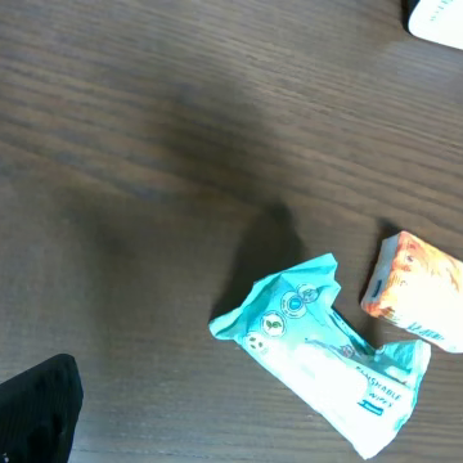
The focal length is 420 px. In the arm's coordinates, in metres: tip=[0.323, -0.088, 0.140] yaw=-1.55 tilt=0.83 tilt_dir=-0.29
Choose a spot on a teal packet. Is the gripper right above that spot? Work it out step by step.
Teal packet: pixel (355, 381)
Spot straight below the gripper: (186, 374)
Gap right in the picture ≈ 0.079 m
Gap up in the picture ≈ -0.002 m
Picture right, in the arm's axes = (cos(yaw), sin(yaw)) = (cos(-1.55), sin(-1.55)) = (0.021, -1.000)
Picture up, in the arm's axes = (-sin(yaw), cos(yaw)) = (1.000, 0.021)
Move = gap right · picture right + gap up · picture up = 0.079 · (0.021, -1.000) + (-0.002) · (1.000, 0.021) = (0.000, -0.079) m
Target = tip + move = (0.323, -0.088) + (0.000, -0.079) = (0.323, -0.167) m
Distance to move = √(0.000² + (-0.079)²) = 0.079 m
Lined up (within 0.02 m)? 0.079 ≥ 0.02, so no
